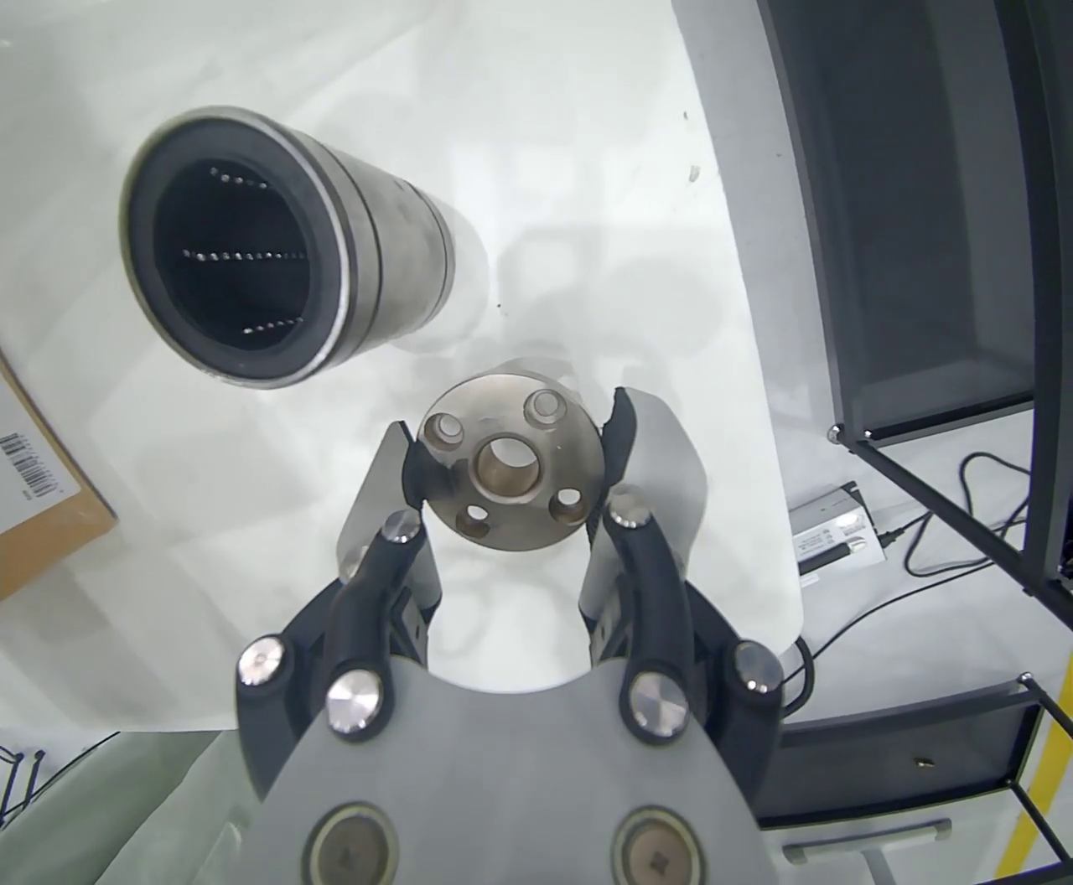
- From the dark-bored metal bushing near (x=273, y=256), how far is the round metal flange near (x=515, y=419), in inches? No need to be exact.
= 3
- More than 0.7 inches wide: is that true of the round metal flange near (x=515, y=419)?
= Yes
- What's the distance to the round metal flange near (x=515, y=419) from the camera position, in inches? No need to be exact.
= 4
